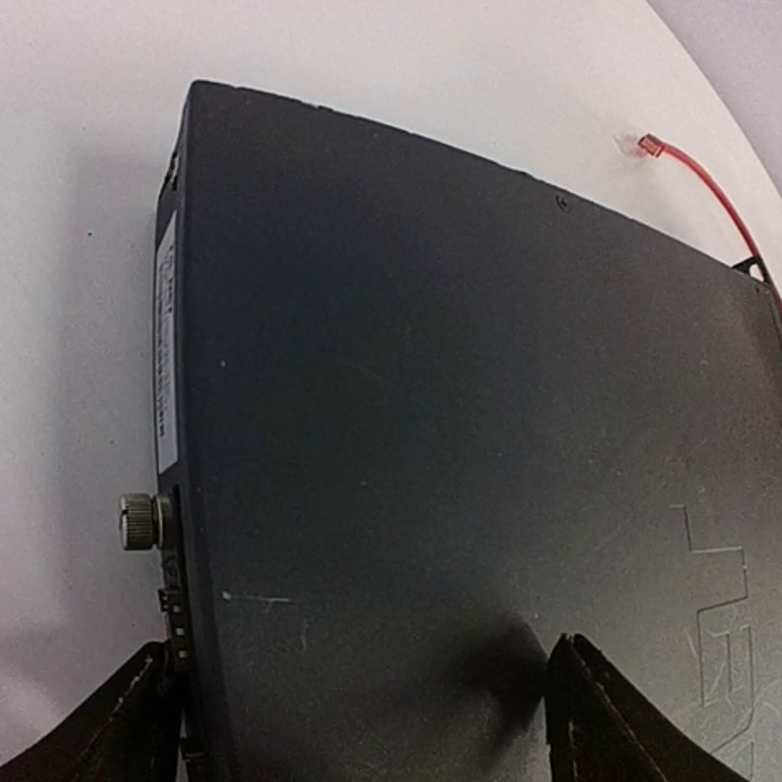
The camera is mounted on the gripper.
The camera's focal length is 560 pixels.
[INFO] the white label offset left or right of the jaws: left by 3.4 centimeters
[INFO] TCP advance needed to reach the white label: 2.0 centimeters
